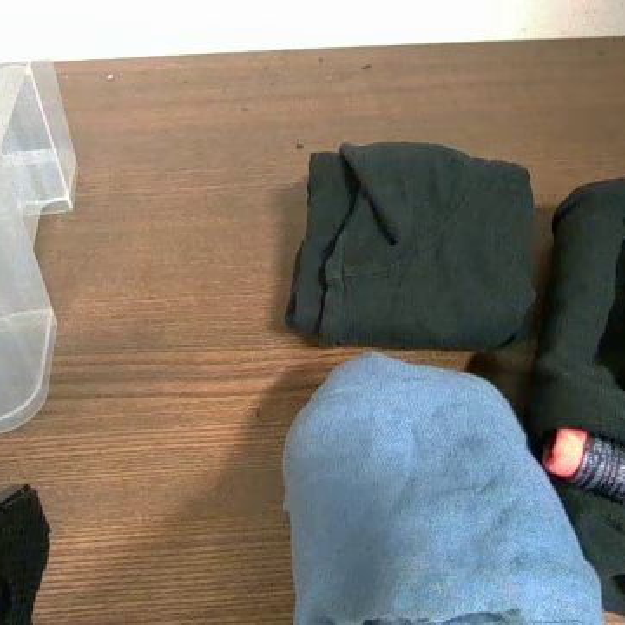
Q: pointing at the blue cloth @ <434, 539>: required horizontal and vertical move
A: 33 millimetres right, then 50 millimetres down
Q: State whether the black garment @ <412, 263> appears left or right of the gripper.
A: right
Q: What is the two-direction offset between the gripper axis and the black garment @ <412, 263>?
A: 48 millimetres right, then 23 millimetres down
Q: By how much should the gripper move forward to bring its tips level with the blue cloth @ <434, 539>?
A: ~42 millimetres
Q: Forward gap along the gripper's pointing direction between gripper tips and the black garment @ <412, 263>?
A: ~190 millimetres
